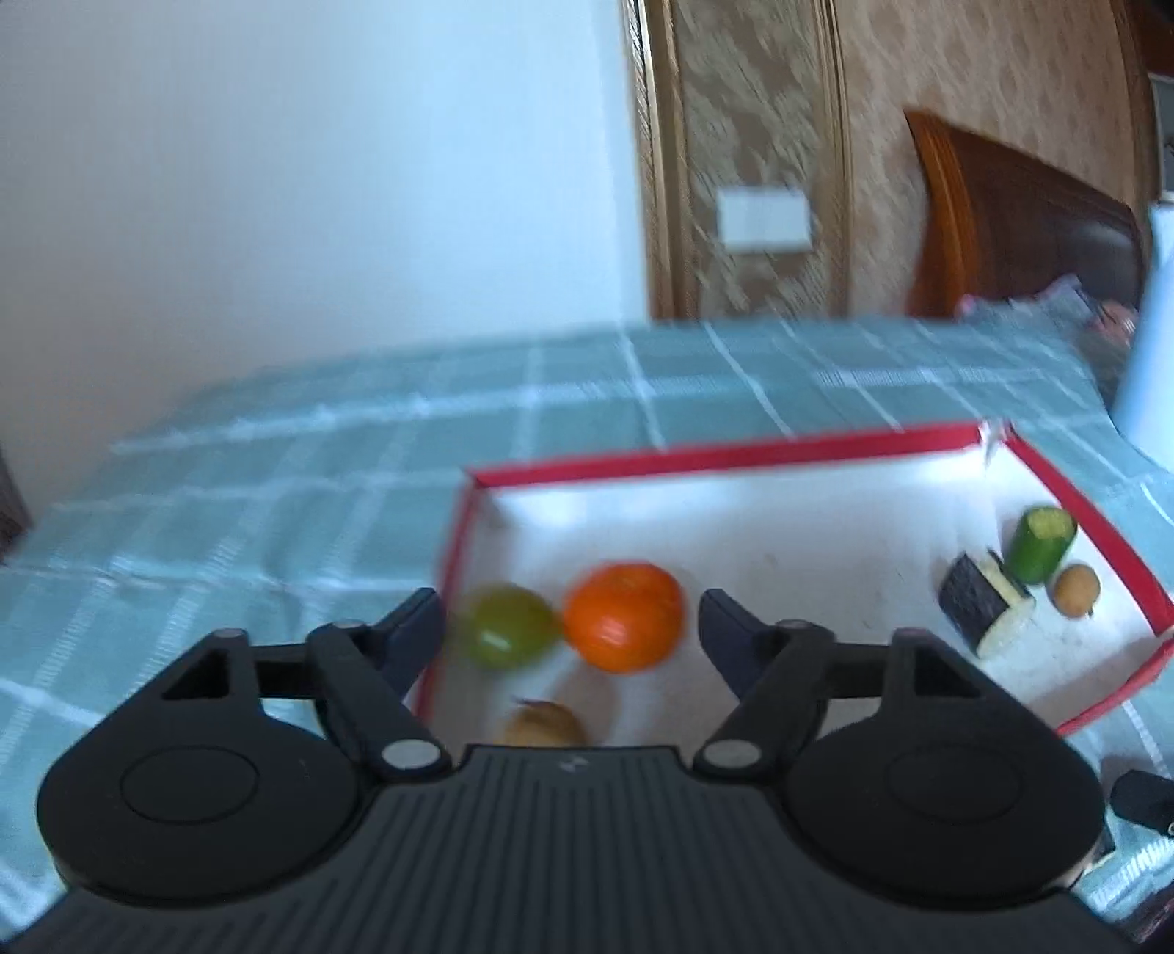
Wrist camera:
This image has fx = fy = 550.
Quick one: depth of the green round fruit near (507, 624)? Its depth is about 186 millimetres.
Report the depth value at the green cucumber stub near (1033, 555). I'd estimate 186 millimetres.
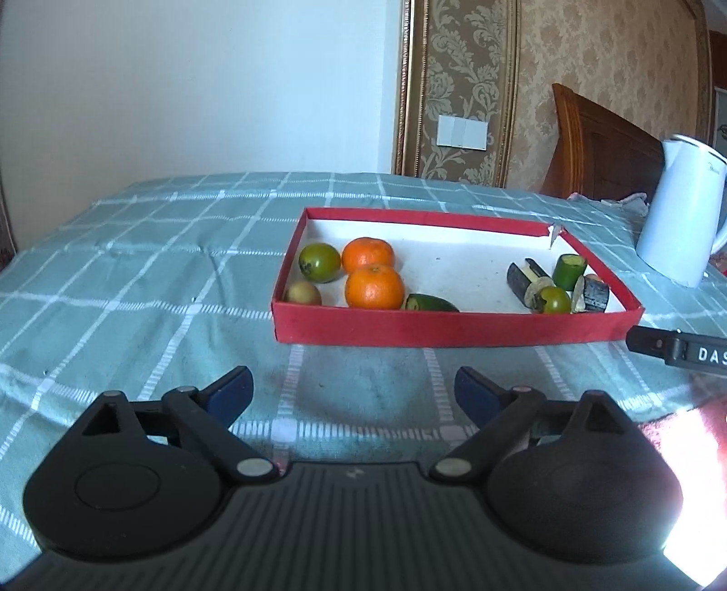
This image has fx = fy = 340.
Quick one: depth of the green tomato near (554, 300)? Its depth is about 237 millimetres.
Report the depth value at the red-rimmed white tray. I'd estimate 346 millimetres.
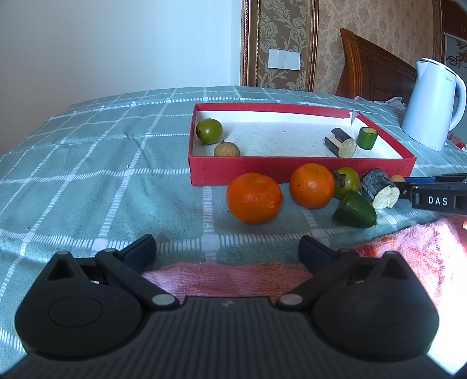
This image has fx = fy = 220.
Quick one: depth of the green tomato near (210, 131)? Its depth is about 271 millimetres.
